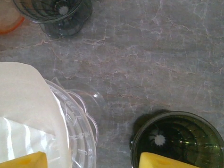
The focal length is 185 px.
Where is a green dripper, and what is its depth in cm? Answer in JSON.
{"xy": [178, 146], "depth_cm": 26.9}
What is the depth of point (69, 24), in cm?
30.3
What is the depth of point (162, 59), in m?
0.292
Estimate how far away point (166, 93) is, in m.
0.291
